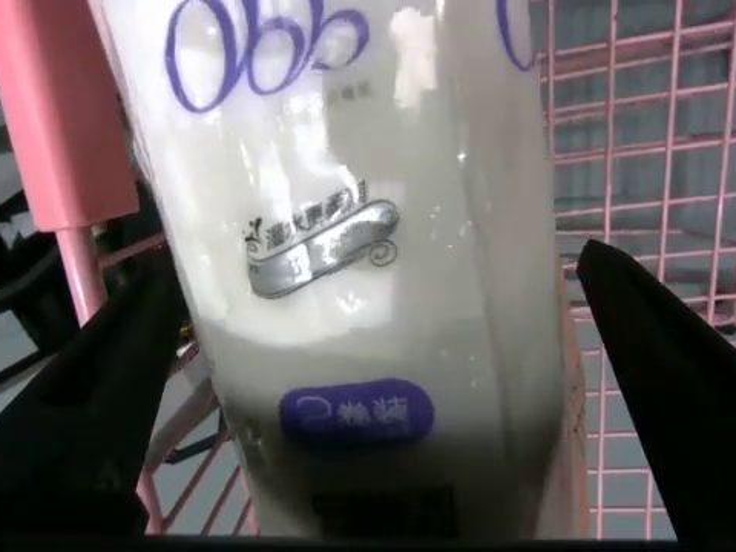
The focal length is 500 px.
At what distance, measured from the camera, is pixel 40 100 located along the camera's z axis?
10.6 cm

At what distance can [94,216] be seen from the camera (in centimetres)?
11.7

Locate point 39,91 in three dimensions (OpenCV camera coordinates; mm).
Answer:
(-73, -41, 105)

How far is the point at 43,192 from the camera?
110 mm

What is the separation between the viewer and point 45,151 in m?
0.108

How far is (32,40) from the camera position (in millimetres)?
104

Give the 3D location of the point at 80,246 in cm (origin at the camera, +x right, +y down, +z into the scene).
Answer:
(-7.1, -0.7, 11.8)

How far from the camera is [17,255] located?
2.284ft

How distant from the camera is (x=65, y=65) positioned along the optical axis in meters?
0.111

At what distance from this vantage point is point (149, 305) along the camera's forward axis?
0.101 metres

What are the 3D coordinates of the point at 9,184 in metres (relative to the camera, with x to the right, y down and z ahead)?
(-0.477, -0.121, 0.634)

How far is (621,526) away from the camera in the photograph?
0.868 m
